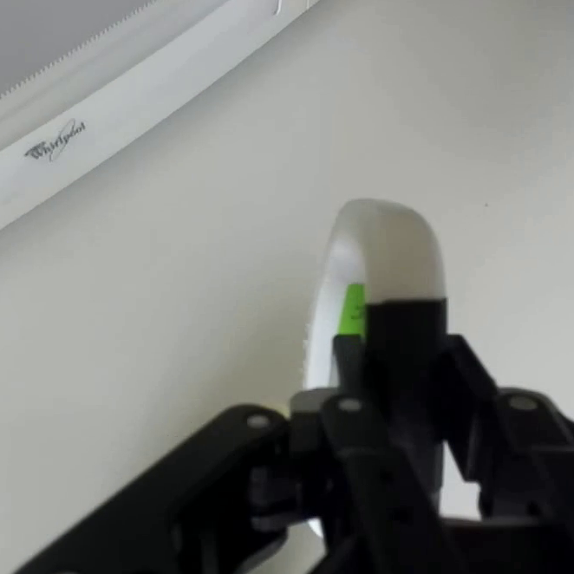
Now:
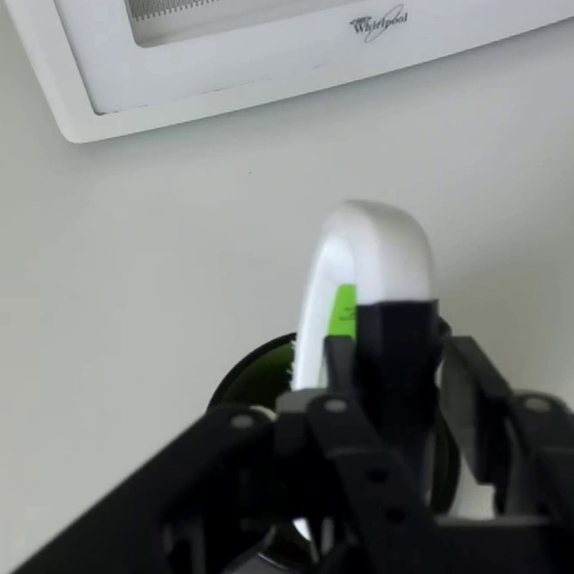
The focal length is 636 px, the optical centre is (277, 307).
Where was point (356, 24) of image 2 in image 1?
[33, 153]
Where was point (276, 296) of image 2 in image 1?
[49, 456]
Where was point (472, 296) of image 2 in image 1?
[235, 388]
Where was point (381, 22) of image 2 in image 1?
[58, 141]
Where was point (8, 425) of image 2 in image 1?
out of view
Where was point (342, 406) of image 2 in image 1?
on the gripper
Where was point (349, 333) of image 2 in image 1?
moved
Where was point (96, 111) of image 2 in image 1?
out of view
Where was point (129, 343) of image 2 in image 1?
out of view
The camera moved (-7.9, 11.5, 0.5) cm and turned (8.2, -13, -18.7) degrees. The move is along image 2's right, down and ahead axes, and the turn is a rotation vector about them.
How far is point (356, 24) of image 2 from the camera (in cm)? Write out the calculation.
In image 1: (33, 153)
Lens distortion: small
Corrected for the turn = (33, 153) rotated by (-8.2, 13, 18.7) degrees = (232, 209)
Shift in y = 209 - 24 = 185 px
Pixels from centre = 209 - 307 = -98 px
Depth = (focal length · move down - pixels from centre · move ahead) / shift = (636 · 11.5 - (-98) · 0.5) / 185 = (7314 - (-49)) / 185 = 7363 / 185 = 39.8 cm
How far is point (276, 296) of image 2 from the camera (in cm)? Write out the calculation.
In image 1: (49, 456)
Lens distortion: small
Corrected for the turn = (49, 456) rotated by (-8.2, 13, 18.7) degrees = (146, 485)
Shift in y = 485 - 296 = 189 px
Pixels from centre = 485 - 307 = 178 px
Depth = (focal length · move down - pixels from centre · move ahead) / shift = (636 · 11.5 - 178 · 0.5) / 189 = (7314 - 89) / 189 = 7225 / 189 = 38.2 cm
